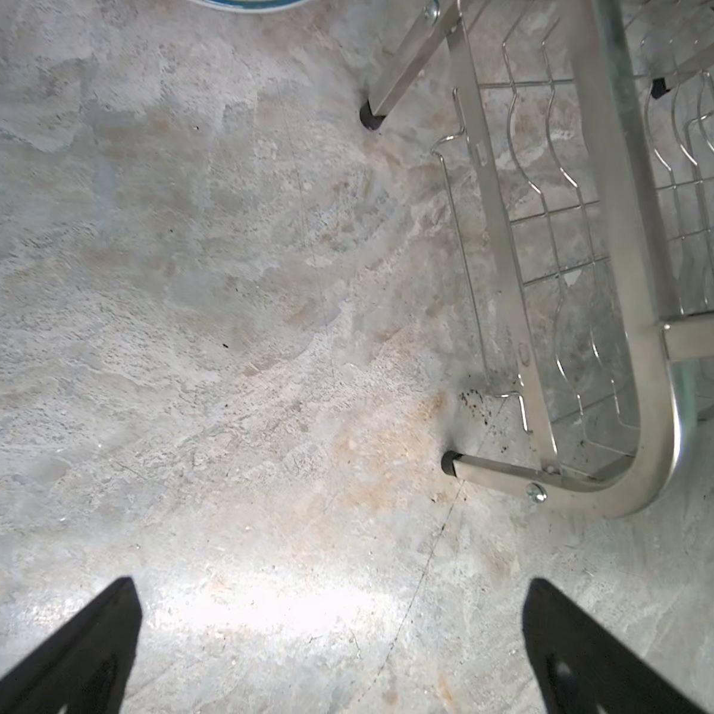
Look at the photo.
Could you tell me the side and height adjustment to line the gripper up with the dish rack seen at (626, 247) (inches)? A rough figure will do.
right: 4 in / up: 2 in
What's the distance from my viewpoint to the dish rack seen at (626, 247) (inches)? A rough figure will do.
5 in
